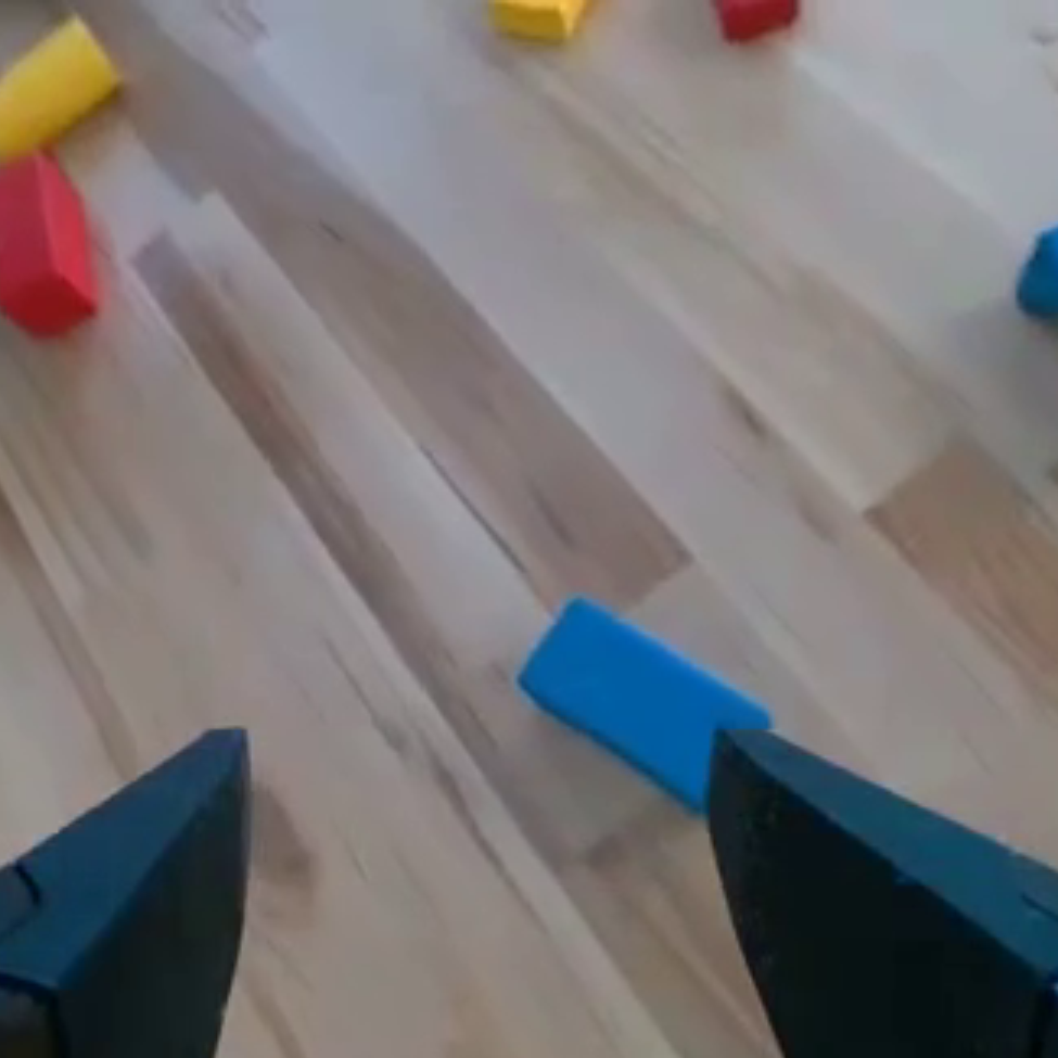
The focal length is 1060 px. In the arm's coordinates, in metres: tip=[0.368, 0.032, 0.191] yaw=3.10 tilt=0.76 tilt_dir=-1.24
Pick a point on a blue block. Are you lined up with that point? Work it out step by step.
Blue block: at (639, 704)
Spot straight below the gripper: (665, 886)
Error right in the picture ~ 0.000 m
Error up in the picture ~ 0.044 m
Picture right, in the arm's axes = (cos(yaw), sin(yaw)) = (cos(3.10), sin(3.10)) = (-0.999, 0.042)
Picture up, in the arm's axes = (-sin(yaw), cos(yaw)) = (-0.042, -0.999)
Move = error right * picture right + error up * picture up = 0.000 * (-0.999, 0.042) + 0.044 * (-0.042, -0.999) = (-0.002, -0.044) m
Goal = tip + move = (0.368, 0.032) + (-0.002, -0.044) = (0.366, -0.012) m
Length of the move = sqrt((-0.002)**2 + (-0.044)**2) = 0.044 m
Lined up (within 0.02 m)? 0.044 >= 0.02, so no
